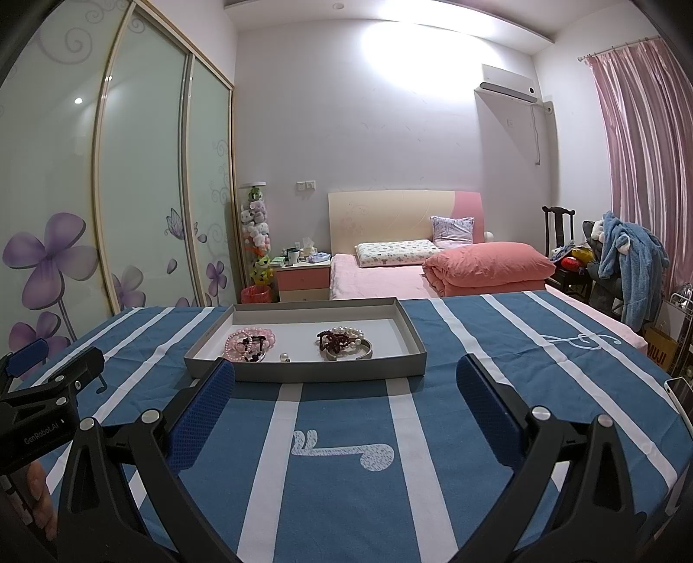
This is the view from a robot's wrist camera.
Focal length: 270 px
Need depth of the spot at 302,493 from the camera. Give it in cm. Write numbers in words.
Seventeen centimetres.
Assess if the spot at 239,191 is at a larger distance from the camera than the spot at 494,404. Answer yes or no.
Yes.
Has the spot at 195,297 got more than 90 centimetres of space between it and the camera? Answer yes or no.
Yes.
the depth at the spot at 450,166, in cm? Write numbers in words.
Two hundred twenty-seven centimetres.
